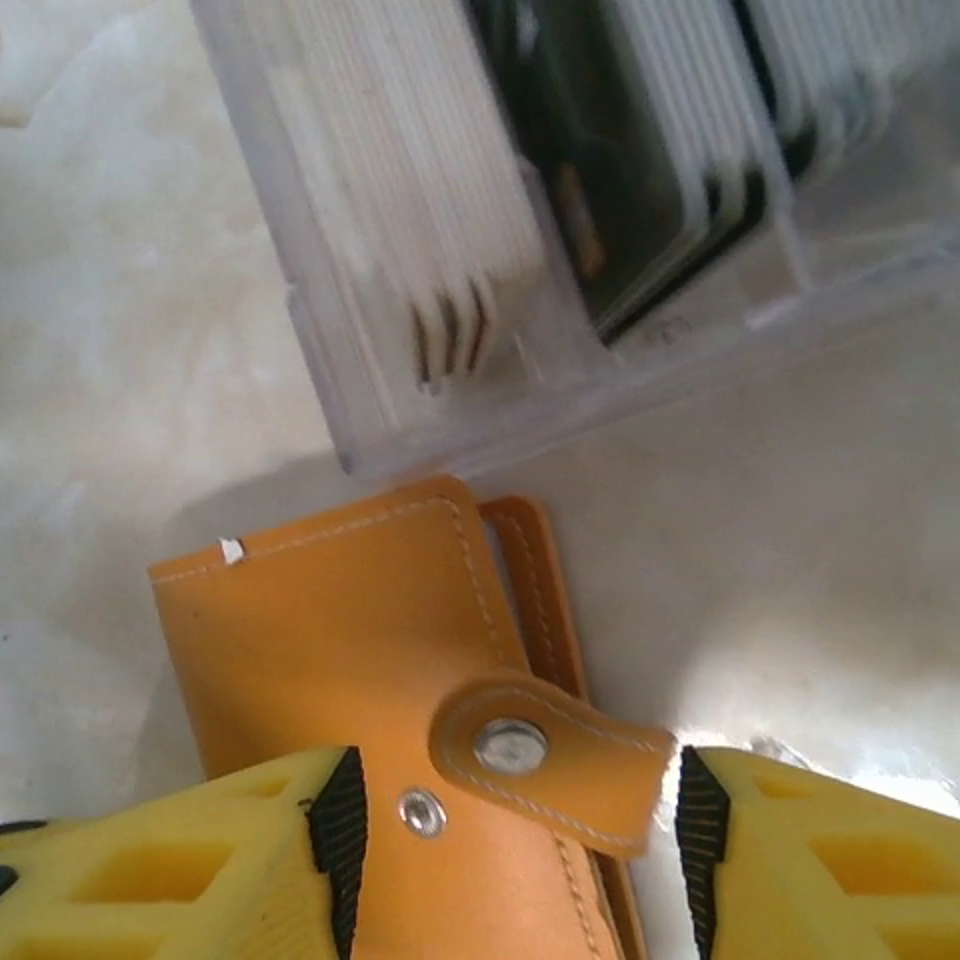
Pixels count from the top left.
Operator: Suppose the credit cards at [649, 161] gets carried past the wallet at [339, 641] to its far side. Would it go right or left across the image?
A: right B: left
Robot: B
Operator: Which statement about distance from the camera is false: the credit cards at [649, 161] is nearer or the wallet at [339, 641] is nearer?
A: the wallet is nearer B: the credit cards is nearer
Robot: A
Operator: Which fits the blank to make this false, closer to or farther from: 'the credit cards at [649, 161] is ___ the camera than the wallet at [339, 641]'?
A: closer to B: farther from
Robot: B
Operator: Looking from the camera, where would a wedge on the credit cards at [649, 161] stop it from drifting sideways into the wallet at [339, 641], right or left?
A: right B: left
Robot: B
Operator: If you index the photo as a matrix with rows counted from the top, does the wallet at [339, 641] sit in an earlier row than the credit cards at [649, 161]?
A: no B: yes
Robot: A
